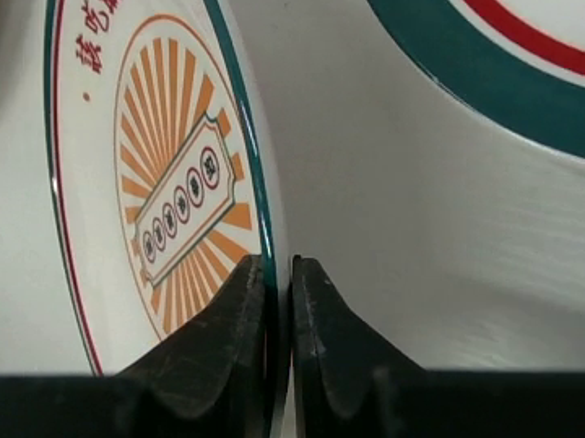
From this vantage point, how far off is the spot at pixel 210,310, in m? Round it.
Approximately 0.11 m.

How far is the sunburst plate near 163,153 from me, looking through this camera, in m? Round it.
About 0.21 m.

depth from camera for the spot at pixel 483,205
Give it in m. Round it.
Roughly 0.19 m from the viewpoint.

